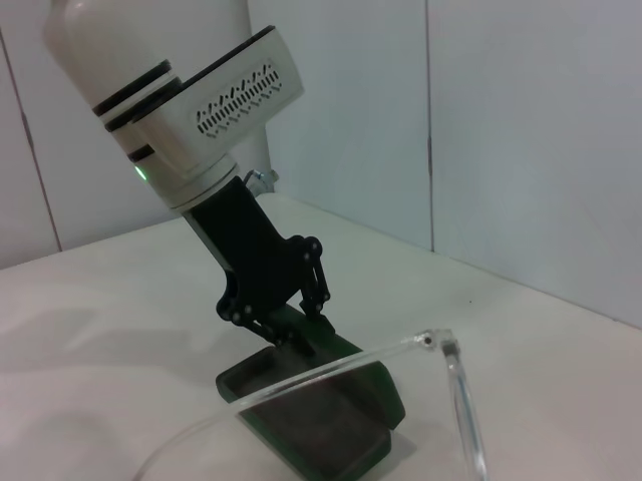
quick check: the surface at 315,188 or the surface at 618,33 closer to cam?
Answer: the surface at 618,33
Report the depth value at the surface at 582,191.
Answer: 23.8 in
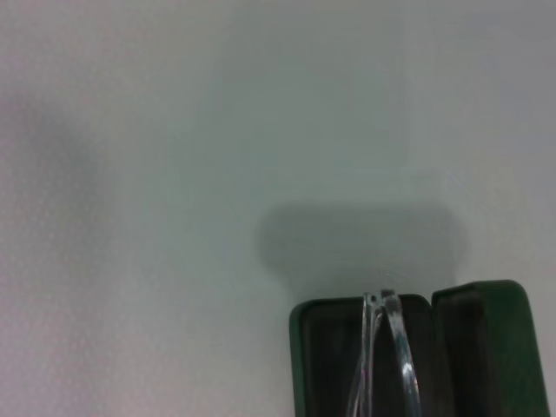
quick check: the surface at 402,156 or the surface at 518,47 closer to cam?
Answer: the surface at 402,156
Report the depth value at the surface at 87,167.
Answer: 9.6 in
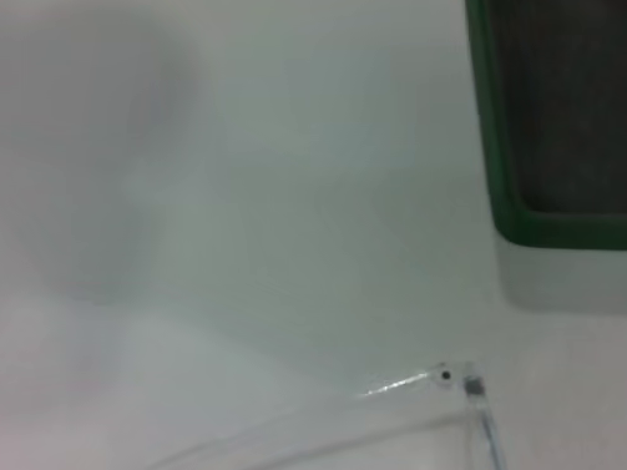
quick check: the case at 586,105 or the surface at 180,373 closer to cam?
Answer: the surface at 180,373
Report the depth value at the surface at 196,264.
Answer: 11.3 in
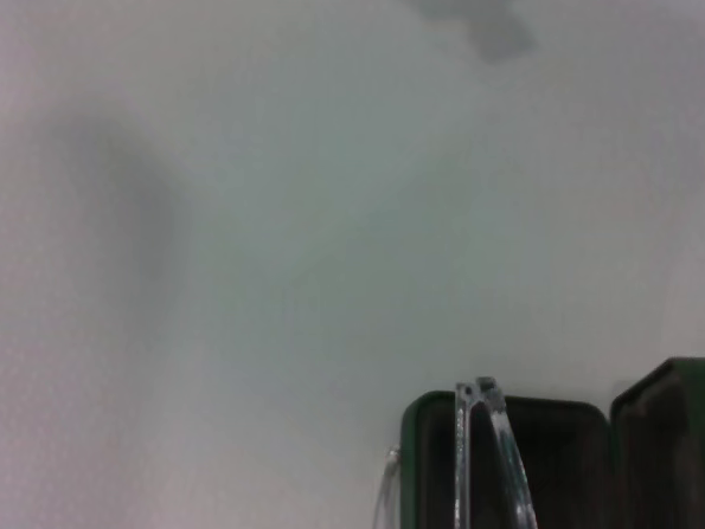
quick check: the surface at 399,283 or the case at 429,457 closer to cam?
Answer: the case at 429,457
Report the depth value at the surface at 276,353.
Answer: 9.9 in
